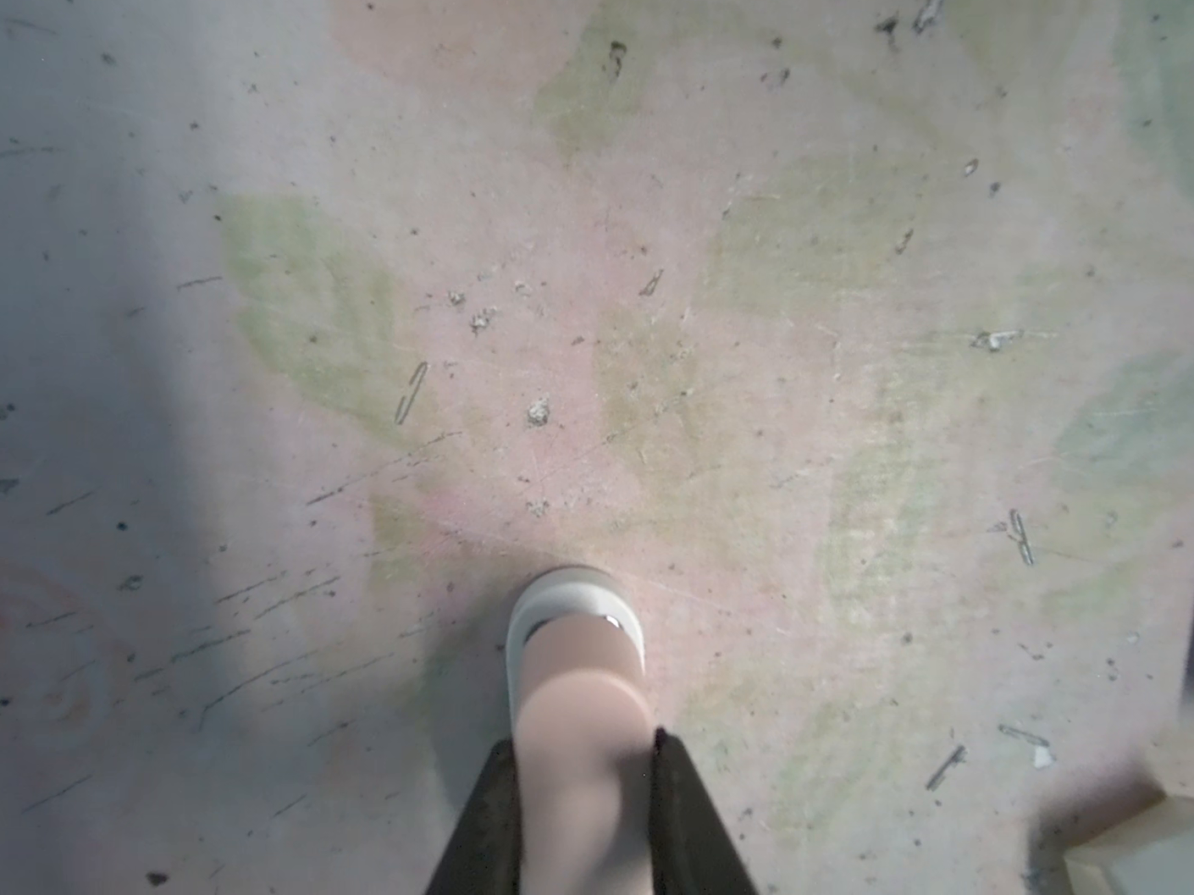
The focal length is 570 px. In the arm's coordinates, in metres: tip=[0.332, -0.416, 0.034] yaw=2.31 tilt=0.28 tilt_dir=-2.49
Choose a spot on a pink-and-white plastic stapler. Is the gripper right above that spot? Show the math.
Pink-and-white plastic stapler: at (577, 671)
Going straight down, the gripper lands at: (579, 762)
Offset right in the picture ≈ 0.000 m
Offset up in the picture ≈ 0.019 m
Picture right, in the arm's axes = (cos(yaw), sin(yaw)) = (cos(2.31), sin(2.31)) = (-0.674, 0.739)
Picture up, in the arm's axes = (-sin(yaw), cos(yaw)) = (-0.739, -0.674)
Move = offset right × picture right + offset up × picture up = 0.000 × (-0.674, 0.739) + 0.019 × (-0.739, -0.674) = (-0.014, -0.013) m
New position = tip + move = (0.332, -0.416) + (-0.014, -0.013) = (0.318, -0.429) m
Length of the move = √((-0.014)² + (-0.013)²) = 0.019 m
Lined up (within 0.02 m)? 0.019 < 0.02, so yes
